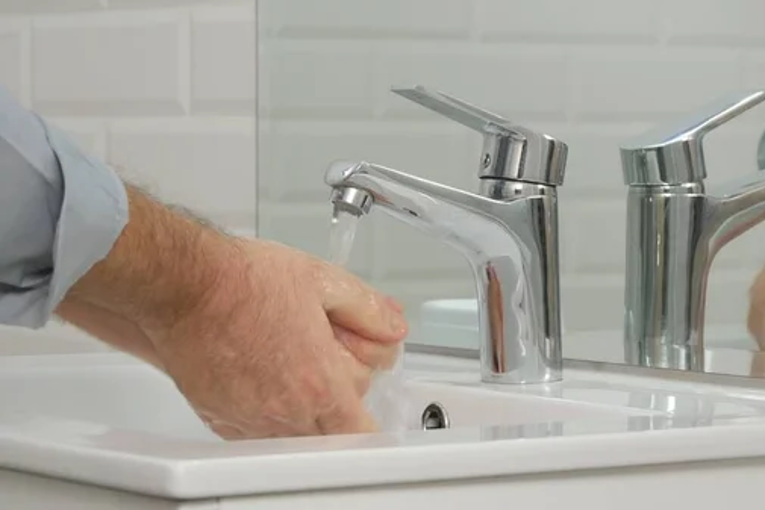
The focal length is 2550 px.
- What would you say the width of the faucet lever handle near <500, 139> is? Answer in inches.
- 1.4 inches
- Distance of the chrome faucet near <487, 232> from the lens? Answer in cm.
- 147.2 centimeters
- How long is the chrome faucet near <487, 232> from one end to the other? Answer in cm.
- 18.9 centimeters
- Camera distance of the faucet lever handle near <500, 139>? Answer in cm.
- 146.8 centimeters
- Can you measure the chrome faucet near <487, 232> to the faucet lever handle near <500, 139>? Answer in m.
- 0.054 meters
